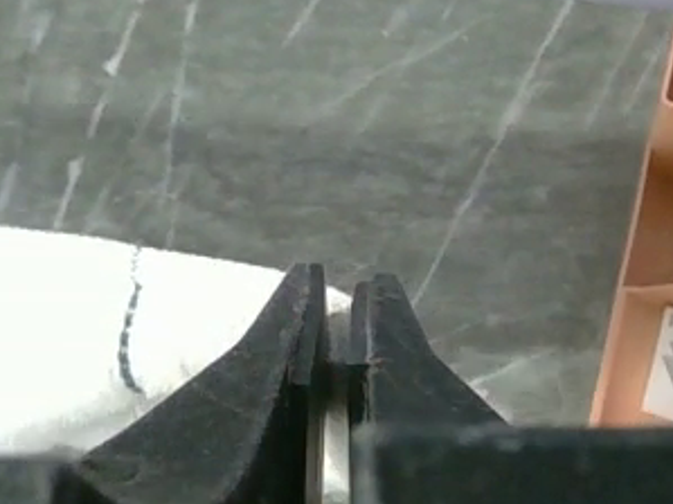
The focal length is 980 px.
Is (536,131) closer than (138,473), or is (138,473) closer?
(138,473)

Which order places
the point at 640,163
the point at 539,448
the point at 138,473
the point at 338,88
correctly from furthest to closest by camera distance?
the point at 338,88 > the point at 640,163 > the point at 138,473 > the point at 539,448

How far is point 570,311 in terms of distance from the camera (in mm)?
520

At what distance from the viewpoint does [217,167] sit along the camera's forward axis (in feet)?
1.90

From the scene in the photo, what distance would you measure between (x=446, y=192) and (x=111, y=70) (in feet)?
0.75

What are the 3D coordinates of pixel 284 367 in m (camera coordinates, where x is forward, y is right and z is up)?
(0.100, -0.005, -0.011)

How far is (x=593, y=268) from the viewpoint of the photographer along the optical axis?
526 millimetres

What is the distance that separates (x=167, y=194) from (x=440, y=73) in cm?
17.7

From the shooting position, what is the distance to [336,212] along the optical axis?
56.0cm

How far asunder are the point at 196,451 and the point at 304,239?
477mm

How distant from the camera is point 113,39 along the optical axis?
62.3 centimetres

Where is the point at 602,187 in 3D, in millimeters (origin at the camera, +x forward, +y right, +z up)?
(542, 150, 36)

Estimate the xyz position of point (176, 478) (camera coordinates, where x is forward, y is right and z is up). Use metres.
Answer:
(0.074, -0.012, -0.017)

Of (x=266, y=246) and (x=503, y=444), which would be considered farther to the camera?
(x=266, y=246)

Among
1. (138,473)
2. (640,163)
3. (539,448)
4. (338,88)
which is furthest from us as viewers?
(338,88)

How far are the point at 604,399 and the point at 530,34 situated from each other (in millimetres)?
232

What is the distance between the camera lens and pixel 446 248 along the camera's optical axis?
542 mm

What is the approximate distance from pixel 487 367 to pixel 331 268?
101 mm

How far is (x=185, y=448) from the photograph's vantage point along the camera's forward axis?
8.1 cm

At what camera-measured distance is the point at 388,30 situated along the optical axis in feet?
1.96

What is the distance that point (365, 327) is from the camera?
0.372 feet

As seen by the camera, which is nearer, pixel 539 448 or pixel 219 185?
pixel 539 448

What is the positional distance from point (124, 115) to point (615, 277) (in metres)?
0.31
